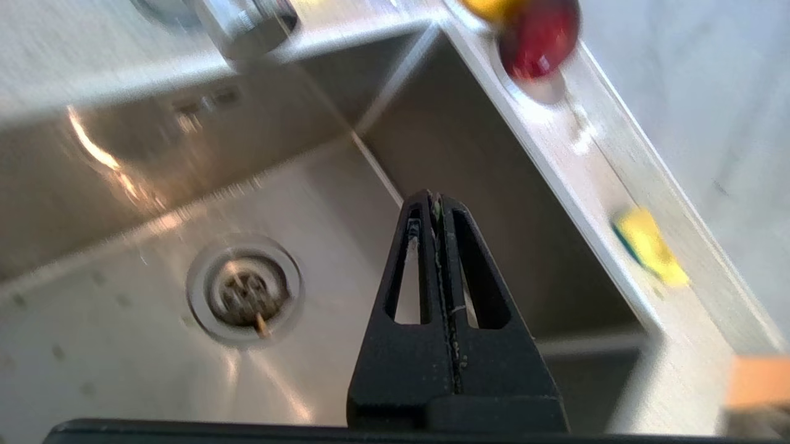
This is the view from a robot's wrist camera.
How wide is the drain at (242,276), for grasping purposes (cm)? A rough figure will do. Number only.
11
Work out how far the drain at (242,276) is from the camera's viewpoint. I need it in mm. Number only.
394
